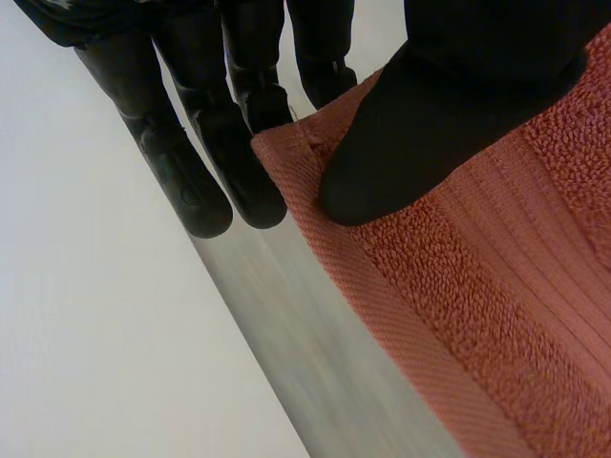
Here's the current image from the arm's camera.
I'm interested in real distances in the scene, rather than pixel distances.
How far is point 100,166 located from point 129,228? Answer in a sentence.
I'd say 0.101 m.

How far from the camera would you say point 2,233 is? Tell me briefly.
0.448 m from the camera.

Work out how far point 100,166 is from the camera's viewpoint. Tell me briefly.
Somewhere near 0.522 m.

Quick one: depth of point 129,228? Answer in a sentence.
I'd estimate 0.506 m.

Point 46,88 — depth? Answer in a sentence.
It's roughly 0.529 m from the lens.

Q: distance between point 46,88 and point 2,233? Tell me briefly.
roughly 0.222 m

